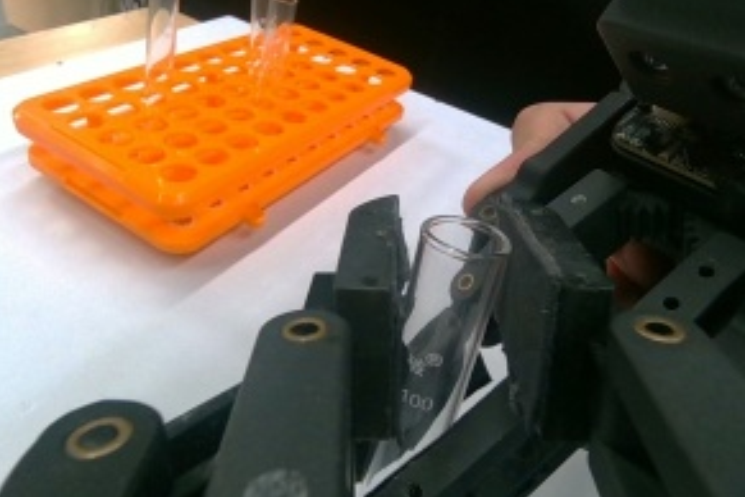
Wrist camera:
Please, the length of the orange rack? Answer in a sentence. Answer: Physically, the orange rack is about 9.3 inches in length.
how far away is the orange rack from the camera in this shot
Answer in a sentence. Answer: Looking through the camera, the orange rack is about 11.1 inches away.
